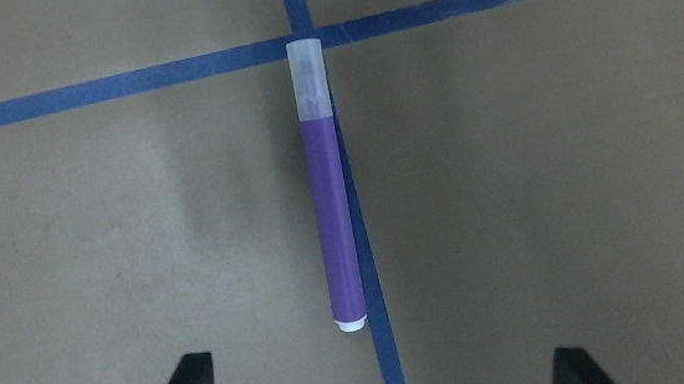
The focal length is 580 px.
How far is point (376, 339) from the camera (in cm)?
27.7
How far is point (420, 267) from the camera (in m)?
0.28
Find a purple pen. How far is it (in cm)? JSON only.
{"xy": [305, 57], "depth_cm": 25.5}
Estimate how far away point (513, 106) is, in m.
0.28
